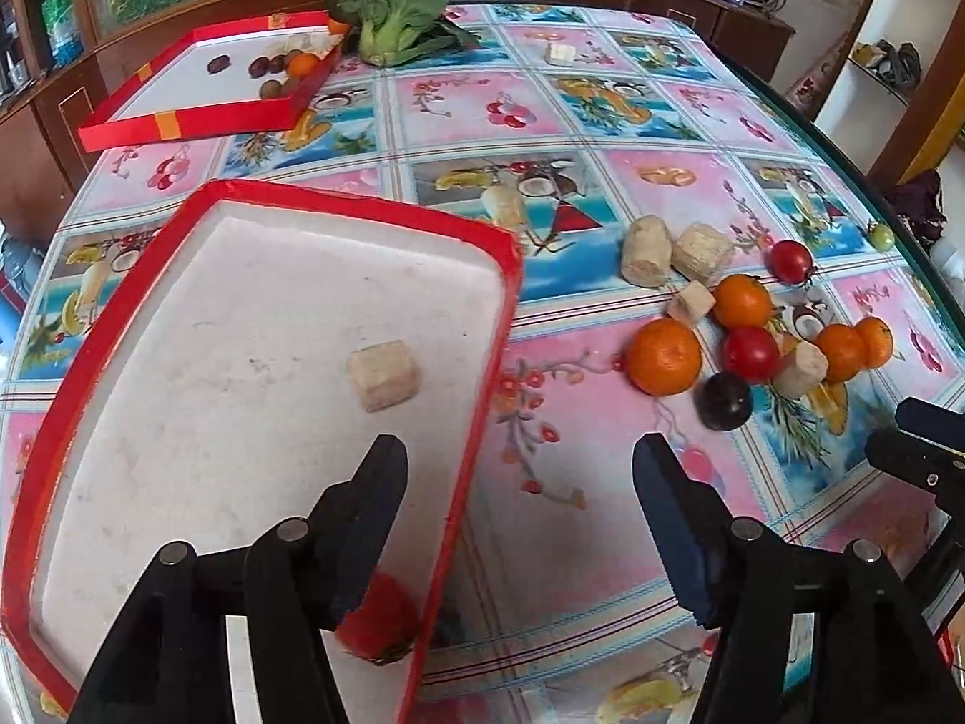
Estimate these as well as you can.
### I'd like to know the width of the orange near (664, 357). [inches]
1.5 in

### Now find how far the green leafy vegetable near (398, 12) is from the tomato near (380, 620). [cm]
45.1 cm

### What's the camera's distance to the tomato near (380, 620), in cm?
11.2 cm

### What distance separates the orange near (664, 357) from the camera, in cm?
18.6 cm

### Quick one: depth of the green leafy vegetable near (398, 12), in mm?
329 mm

